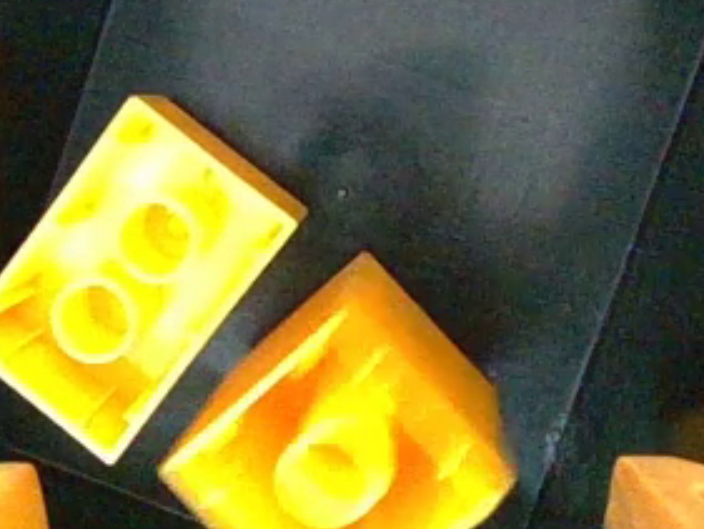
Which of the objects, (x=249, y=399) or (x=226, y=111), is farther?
(x=226, y=111)

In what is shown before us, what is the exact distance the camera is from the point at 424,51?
0.165 m

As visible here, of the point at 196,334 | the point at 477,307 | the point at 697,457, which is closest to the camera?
the point at 697,457

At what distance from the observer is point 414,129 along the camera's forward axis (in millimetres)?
167

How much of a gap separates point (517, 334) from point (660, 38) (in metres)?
0.055

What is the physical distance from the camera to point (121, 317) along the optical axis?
0.155 metres

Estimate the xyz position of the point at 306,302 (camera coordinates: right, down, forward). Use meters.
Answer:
(-0.007, 0.006, 0.158)

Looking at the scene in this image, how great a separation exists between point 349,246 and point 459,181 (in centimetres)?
2.2

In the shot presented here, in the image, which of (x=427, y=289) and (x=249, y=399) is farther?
(x=427, y=289)

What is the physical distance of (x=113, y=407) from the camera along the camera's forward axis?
157mm

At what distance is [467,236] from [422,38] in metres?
0.035

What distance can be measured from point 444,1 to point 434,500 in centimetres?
8.2

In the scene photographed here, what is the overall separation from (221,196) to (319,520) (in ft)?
0.171

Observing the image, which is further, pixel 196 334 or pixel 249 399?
pixel 196 334

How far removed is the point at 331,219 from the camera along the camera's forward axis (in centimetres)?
17.1

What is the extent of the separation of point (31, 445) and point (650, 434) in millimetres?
109

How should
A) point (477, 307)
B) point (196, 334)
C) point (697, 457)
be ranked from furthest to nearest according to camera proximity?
point (477, 307)
point (196, 334)
point (697, 457)

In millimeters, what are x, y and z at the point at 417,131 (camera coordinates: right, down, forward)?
(11, -23, 167)

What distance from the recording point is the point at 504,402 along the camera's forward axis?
174 mm

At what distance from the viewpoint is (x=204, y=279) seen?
153 millimetres

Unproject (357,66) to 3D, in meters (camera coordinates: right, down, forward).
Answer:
(0.001, -0.034, 0.166)

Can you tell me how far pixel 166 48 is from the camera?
0.167 m

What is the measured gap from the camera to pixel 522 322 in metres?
0.172
